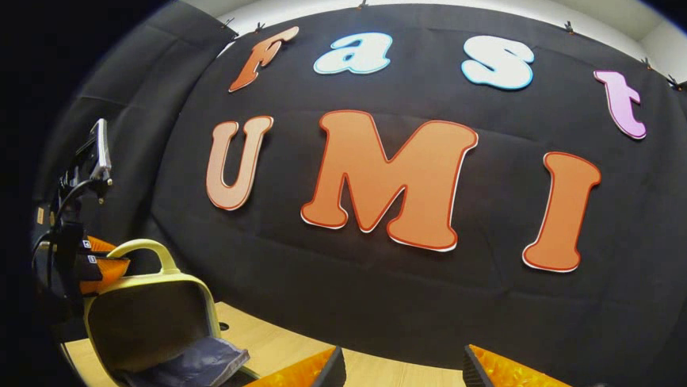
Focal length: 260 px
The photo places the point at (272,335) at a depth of 23.9 inches.
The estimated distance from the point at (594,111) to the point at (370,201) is 24.6 inches.
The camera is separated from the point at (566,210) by 15.3 inches.
